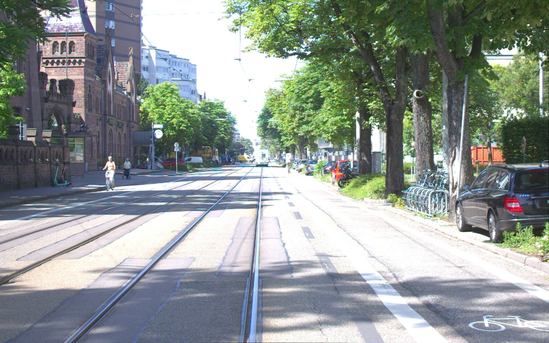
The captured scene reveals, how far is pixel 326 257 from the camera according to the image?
1472 centimetres

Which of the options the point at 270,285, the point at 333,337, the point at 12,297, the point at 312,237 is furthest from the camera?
the point at 312,237

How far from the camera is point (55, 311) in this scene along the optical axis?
9446 millimetres

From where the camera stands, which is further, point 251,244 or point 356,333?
point 251,244

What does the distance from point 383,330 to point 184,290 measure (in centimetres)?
294

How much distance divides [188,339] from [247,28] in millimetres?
38145

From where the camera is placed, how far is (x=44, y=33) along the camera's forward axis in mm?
34139

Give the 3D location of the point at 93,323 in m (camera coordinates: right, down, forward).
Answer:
(-1.63, 1.41, 8.89)

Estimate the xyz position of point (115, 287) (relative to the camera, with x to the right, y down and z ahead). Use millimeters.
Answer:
(-1791, 1355, 11201)

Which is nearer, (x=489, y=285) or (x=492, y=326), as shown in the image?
(x=492, y=326)

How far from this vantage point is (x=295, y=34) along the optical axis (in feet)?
137

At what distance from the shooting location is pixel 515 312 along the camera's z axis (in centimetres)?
962

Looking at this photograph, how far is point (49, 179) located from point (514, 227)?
34336 mm

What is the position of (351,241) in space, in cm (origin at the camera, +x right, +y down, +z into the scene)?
(141, 129, 1745)

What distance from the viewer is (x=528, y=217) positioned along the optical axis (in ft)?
55.5

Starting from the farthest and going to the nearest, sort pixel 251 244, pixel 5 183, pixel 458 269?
1. pixel 5 183
2. pixel 251 244
3. pixel 458 269

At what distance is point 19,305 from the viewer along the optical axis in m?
9.84

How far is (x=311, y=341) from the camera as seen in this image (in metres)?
7.97

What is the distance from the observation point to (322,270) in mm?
12985

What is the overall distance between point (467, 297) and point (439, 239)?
7.54 metres

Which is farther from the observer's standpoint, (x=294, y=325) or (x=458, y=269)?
(x=458, y=269)

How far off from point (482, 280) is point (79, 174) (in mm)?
45378

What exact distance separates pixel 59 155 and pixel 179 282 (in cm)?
4118
